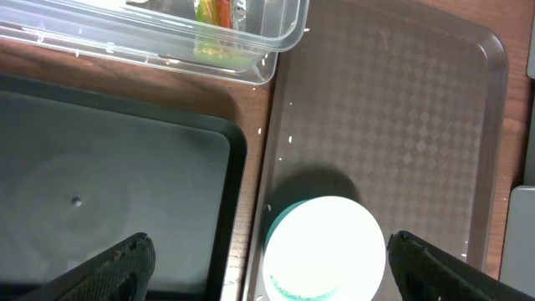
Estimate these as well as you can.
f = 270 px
Operator: Which one is closer to the fingertips here, the brown tray at (387, 115) or the matte black tray at (121, 167)?
Robot: The matte black tray is nearest.
